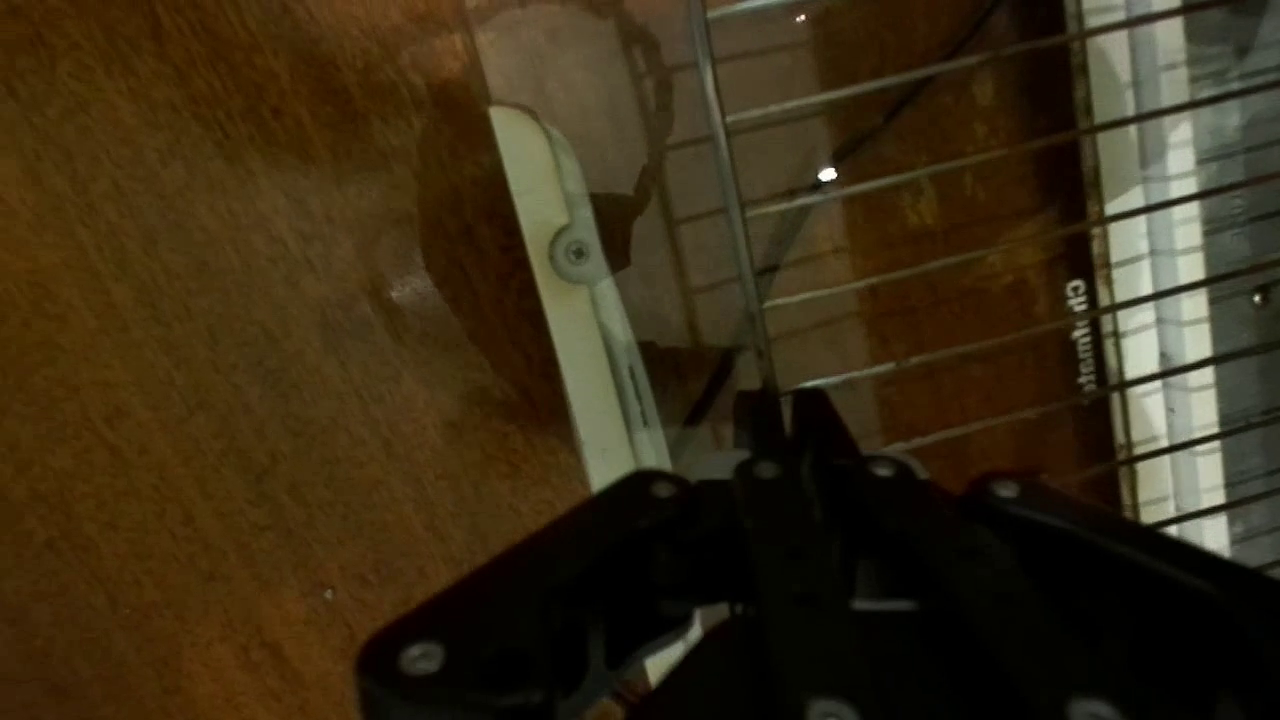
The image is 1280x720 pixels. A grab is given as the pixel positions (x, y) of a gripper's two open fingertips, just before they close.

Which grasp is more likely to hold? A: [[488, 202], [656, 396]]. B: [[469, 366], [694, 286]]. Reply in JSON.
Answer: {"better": "B", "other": "finger_hits_object"}

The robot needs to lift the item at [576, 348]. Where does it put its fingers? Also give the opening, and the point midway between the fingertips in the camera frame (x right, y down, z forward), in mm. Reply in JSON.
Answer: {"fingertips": [[500, 303], [644, 266]], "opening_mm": 42, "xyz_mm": [-21, -22, 210]}

